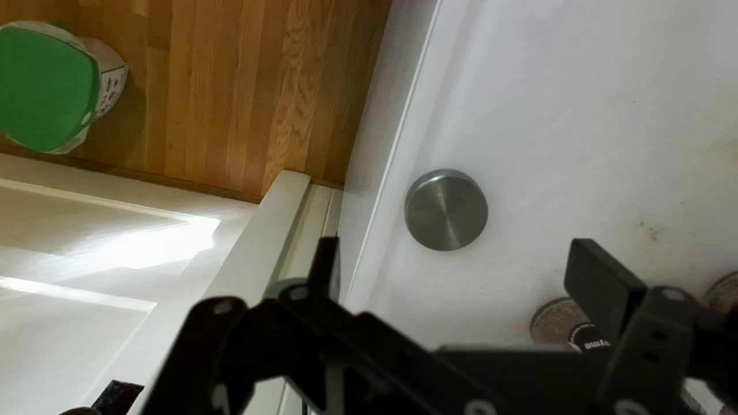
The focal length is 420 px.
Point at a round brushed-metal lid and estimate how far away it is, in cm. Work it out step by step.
Location: (444, 199)
Opposite edges: (405, 209), (487, 209)
Apparent size = 487 - 405 = 82 px
Physical size ≈ 4.4 cm
Distance = focal length × physical size / apparent size = 420 × 4.4 / 82 = 22.5 cm
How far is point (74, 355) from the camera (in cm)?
64.9
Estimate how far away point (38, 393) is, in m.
0.581
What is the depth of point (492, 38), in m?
0.206
